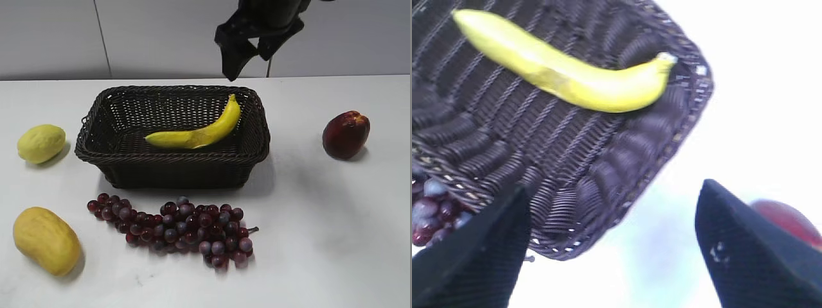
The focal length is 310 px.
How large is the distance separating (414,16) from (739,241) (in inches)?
11.96

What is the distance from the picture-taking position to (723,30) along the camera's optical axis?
0.939 ft

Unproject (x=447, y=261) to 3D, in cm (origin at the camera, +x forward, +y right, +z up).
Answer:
(7.1, -3.8, -2.7)

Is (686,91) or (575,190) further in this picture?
(575,190)

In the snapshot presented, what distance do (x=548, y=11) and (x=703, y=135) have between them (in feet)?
0.59

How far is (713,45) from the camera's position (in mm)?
288

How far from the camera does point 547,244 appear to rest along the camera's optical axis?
0.710ft

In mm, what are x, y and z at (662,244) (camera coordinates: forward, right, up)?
(308, 43, -99)

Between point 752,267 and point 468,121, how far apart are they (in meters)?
0.27

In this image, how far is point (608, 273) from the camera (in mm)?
311

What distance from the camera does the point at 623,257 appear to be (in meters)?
0.31

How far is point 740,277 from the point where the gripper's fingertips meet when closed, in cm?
5.0

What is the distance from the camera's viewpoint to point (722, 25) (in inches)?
11.25

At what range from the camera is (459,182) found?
0.699 feet

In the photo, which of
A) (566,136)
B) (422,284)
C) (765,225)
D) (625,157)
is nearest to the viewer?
(422,284)

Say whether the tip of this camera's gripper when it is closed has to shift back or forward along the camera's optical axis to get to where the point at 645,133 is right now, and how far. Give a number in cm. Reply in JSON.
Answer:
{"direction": "forward", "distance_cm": 12.1}

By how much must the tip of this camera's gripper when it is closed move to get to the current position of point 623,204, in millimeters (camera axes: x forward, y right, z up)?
(92, 5, -17)

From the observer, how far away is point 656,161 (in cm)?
21.4

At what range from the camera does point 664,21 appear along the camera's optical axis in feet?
0.61

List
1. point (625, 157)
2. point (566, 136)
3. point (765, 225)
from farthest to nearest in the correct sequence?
1. point (566, 136)
2. point (625, 157)
3. point (765, 225)

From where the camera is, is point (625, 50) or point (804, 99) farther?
point (804, 99)

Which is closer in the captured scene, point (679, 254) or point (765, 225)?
point (765, 225)

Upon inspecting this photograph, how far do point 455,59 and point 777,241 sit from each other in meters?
0.30

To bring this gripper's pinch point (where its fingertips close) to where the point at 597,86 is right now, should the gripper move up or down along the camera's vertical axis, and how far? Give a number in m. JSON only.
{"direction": "up", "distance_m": 0.069}

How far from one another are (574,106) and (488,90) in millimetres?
80

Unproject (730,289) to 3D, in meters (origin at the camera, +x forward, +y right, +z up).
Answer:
(0.094, 0.033, -0.044)

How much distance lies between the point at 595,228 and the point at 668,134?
81 millimetres
